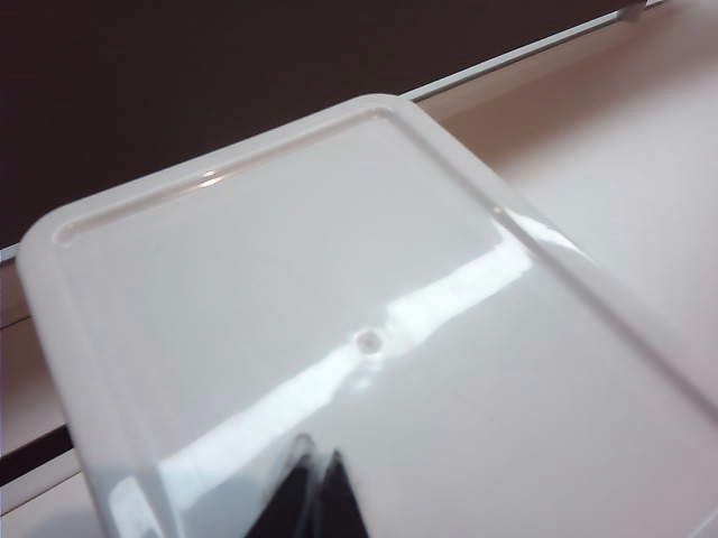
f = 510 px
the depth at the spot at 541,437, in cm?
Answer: 10.4 cm
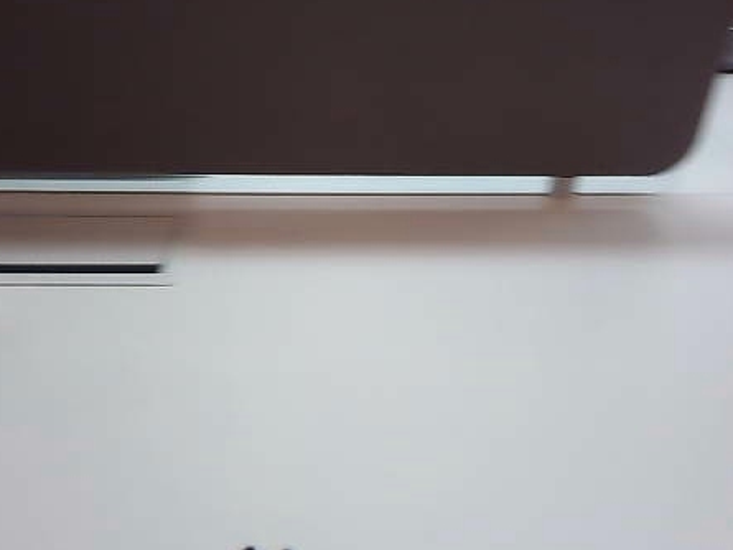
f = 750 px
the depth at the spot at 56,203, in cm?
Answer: 61.1 cm
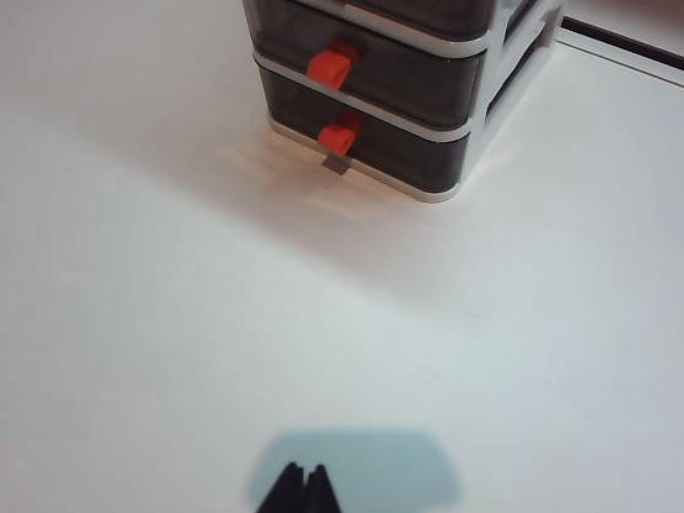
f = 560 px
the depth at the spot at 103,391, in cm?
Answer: 26.9 cm
